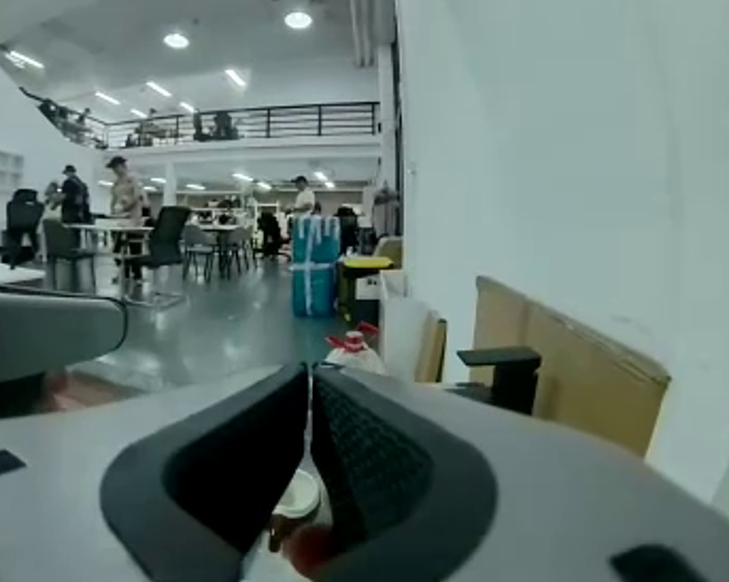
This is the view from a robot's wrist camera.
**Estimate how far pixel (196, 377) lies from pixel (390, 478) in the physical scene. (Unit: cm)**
204.8

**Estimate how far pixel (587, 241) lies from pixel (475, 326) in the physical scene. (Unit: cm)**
49.3

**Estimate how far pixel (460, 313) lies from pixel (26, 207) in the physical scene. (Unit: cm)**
404.2

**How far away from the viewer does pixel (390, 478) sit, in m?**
0.080

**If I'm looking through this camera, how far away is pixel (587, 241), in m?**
0.405

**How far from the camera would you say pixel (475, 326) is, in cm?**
87.4

